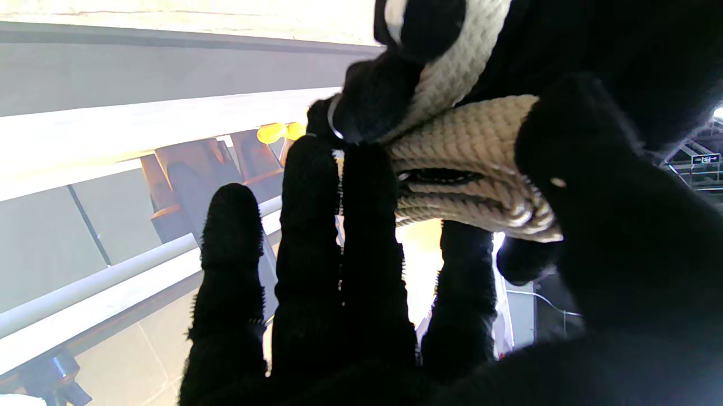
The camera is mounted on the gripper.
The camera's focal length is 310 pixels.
Give the depth of the spot at pixel (686,239) relative to the camera.
[a] 124 mm
[b] 47 mm
[c] 76 mm
=> [b] 47 mm
Tell me the distance from the viewpoint to the spot at pixel (241,229).
[a] 174 mm
[b] 102 mm
[c] 60 mm
=> [b] 102 mm
Checking: how far is the spot at pixel (473,268) from my camera right now?
[a] 116 mm
[b] 31 mm
[c] 60 mm
=> [a] 116 mm
Which is the more faraway one, the spot at pixel (308,330) or the spot at pixel (385,150)?
[a] the spot at pixel (308,330)
[b] the spot at pixel (385,150)
=> [b] the spot at pixel (385,150)
Work out how far the spot at pixel (385,150) is from the spot at pixel (686,239).
[a] 77 mm
[b] 274 mm
[c] 146 mm
[d] 41 mm
=> [a] 77 mm
Report the depth value at the spot at pixel (120,25).
[a] 1403 mm
[b] 330 mm
[c] 681 mm
=> [b] 330 mm
i need the depth for the spot at pixel (130,16)
[a] 193 mm
[b] 318 mm
[c] 117 mm
[d] 71 mm
=> [b] 318 mm
how far apart the spot at pixel (308,330) and the spot at pixel (130,16)
[a] 279 mm
[b] 196 mm
[c] 399 mm
[d] 569 mm
=> [c] 399 mm
